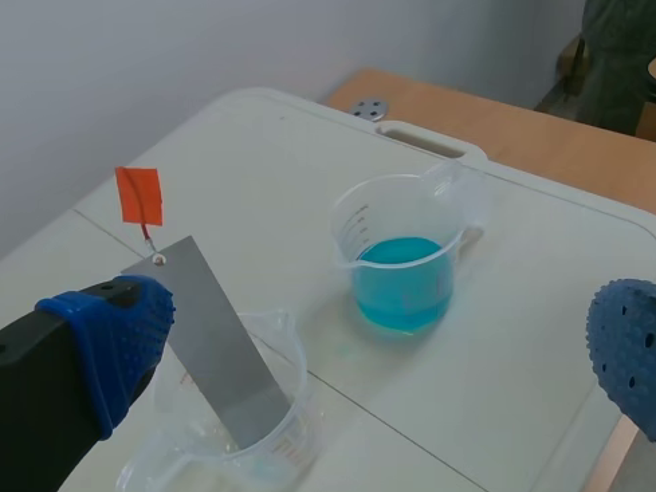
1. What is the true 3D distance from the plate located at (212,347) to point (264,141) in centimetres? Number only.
32.5
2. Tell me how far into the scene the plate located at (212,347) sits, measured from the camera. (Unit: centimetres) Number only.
32.5
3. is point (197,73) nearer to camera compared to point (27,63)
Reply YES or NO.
NO
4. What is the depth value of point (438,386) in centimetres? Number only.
35.6
